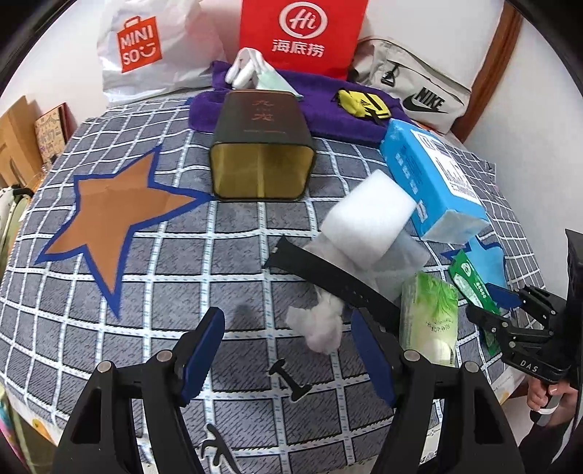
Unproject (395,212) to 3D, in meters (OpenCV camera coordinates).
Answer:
(0.086, -0.033, 0.163)

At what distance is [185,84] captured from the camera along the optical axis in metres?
0.28

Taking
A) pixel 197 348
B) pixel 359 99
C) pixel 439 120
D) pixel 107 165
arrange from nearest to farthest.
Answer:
pixel 197 348 → pixel 107 165 → pixel 359 99 → pixel 439 120

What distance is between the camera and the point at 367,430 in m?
0.11

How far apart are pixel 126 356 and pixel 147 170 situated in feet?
0.60

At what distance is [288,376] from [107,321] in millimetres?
135

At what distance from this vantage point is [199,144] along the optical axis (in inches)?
8.66

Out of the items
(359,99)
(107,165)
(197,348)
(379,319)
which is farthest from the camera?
(359,99)

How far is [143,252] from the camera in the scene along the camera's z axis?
0.15 m

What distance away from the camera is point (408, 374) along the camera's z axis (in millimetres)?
63

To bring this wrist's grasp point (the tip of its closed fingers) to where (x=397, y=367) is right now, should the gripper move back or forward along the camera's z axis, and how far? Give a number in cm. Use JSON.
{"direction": "back", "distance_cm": 6.4}

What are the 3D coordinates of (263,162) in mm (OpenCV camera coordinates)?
(-18, -68, 158)

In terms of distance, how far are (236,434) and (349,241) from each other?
15.2cm

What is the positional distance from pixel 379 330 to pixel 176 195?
0.630ft

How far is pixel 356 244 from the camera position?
0.15 m

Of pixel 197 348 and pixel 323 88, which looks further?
pixel 323 88

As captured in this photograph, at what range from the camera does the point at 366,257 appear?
15.7 cm

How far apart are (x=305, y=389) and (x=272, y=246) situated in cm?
10.6

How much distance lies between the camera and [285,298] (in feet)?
0.50

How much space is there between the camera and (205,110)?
21.3 cm

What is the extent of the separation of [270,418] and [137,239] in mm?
166

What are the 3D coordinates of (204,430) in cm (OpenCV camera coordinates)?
(-5.1, 10.8, 9.8)

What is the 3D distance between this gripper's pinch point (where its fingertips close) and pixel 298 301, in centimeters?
2.4

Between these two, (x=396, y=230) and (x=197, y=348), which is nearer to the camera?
(x=197, y=348)

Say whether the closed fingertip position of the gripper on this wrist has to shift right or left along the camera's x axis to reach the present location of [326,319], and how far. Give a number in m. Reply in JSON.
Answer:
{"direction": "right", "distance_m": 0.022}

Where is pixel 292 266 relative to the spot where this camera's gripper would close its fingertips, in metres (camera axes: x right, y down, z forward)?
(0.003, -0.026, 0.023)

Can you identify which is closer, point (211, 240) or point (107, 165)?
point (211, 240)
